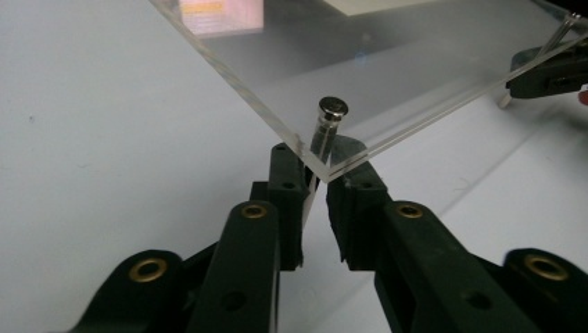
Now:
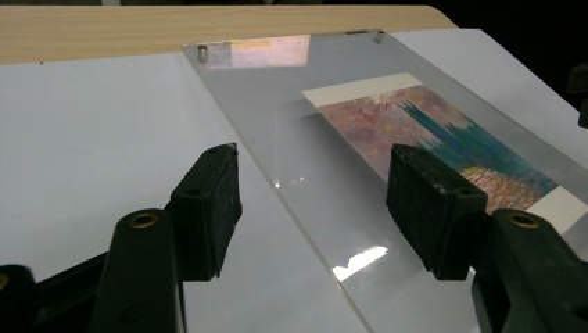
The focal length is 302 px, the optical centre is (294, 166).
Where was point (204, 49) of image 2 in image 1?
out of view
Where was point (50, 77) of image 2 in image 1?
out of view
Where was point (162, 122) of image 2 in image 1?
out of view
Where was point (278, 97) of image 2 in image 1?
out of view
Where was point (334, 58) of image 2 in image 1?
out of view
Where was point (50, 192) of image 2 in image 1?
out of view
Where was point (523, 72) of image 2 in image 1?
out of view
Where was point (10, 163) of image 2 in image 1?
out of view
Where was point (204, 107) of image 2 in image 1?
out of view
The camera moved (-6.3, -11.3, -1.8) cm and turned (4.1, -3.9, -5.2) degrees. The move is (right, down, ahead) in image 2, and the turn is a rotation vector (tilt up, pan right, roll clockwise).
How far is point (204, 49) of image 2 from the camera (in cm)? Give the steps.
In image 1: out of view, so can't triangulate
Estimated depth ~ 27.0 cm
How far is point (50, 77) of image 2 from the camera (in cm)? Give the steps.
In image 1: out of view, so can't triangulate
Estimated depth ~ 20.9 cm
